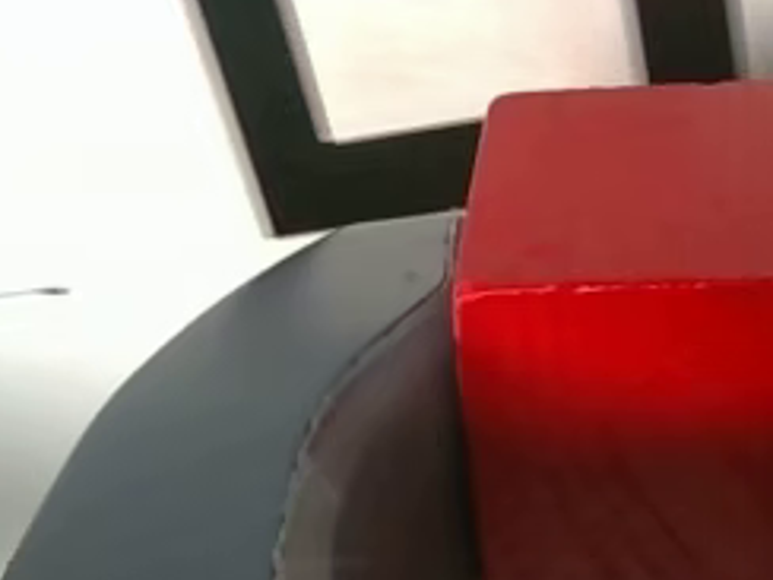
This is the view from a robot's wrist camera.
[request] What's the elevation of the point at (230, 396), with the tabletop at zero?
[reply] 5.6 inches
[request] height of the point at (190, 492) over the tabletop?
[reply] 6.1 inches
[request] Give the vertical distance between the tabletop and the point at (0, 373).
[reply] 0.0 inches
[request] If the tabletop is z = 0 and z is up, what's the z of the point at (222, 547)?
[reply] 6.3 inches
